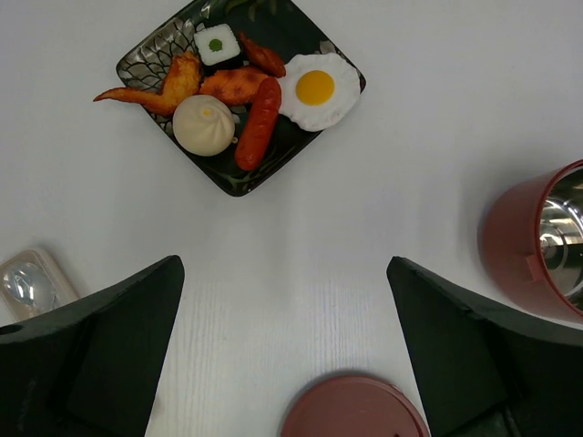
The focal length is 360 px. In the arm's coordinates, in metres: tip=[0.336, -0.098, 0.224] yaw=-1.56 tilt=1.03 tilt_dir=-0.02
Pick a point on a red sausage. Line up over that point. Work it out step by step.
Red sausage: pixel (253, 141)
Going straight down, the gripper lands at: (276, 275)
Gap right in the picture ≈ -0.026 m
Gap up in the picture ≈ 0.126 m
Picture right, in the arm's axes = (cos(yaw), sin(yaw)) = (cos(-1.56), sin(-1.56)) = (0.011, -1.000)
Picture up, in the arm's axes = (-sin(yaw), cos(yaw)) = (1.000, 0.011)
Move = gap right * picture right + gap up * picture up = -0.026 * (0.011, -1.000) + 0.126 * (1.000, 0.011) = (0.126, 0.027) m
Target = tip + move = (0.336, -0.098) + (0.126, 0.027) = (0.462, -0.071) m
Distance to move = sqrt(0.126^2 + 0.027^2) = 0.129 m
Lined up before the move (within 0.02 m)? 0.129 >= 0.02, so no
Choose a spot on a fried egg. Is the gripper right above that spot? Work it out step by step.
Fried egg: pixel (321, 84)
Going straight down, the gripper lands at: (276, 275)
Gap right in the picture ≈ 0.040 m
Gap up in the picture ≈ 0.194 m
Picture right, in the arm's axes = (cos(yaw), sin(yaw)) = (cos(-1.56), sin(-1.56)) = (0.011, -1.000)
Picture up, in the arm's axes = (-sin(yaw), cos(yaw)) = (1.000, 0.011)
Move = gap right * picture right + gap up * picture up = 0.040 * (0.011, -1.000) + 0.194 * (1.000, 0.011) = (0.194, -0.038) m
Target = tip + move = (0.336, -0.098) + (0.194, -0.038) = (0.530, -0.136) m
Distance to move = sqrt(0.194^2 + (-0.038)^2) = 0.198 m
Lined up (within 0.02 m)? 0.198 >= 0.02, so no
